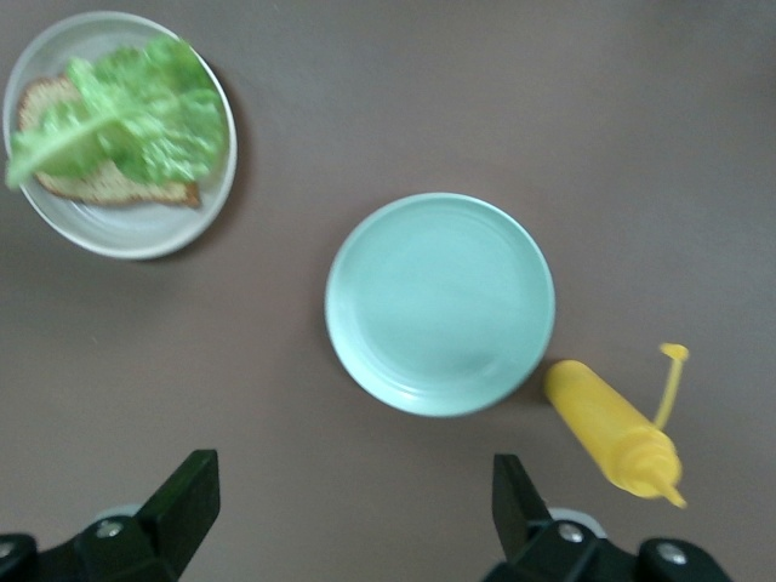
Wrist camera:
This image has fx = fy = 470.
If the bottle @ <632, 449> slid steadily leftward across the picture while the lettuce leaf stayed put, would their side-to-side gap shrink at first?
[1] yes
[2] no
[1] yes
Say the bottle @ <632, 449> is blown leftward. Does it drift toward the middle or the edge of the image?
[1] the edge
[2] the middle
[2] the middle
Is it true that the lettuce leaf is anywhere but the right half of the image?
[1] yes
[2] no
[1] yes
